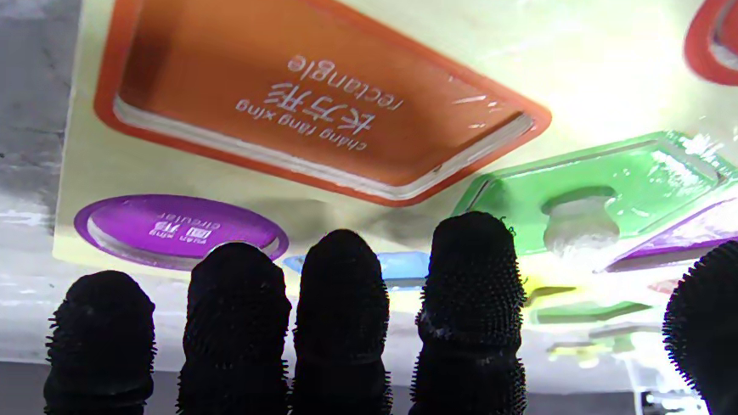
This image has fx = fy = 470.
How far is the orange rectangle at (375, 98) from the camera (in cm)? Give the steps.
Real size ≈ 6.3 cm
Edge pixels: (112, 25), (527, 140)
Size in the image = √((527 - 112)² + (140 - 25)²) = 431 px
Depth = focal length · real size / size in the image = 470 · 6.3 / 431 = 6.9 cm
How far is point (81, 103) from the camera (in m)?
0.068
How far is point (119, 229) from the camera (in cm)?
10.8
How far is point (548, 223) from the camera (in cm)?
10.0
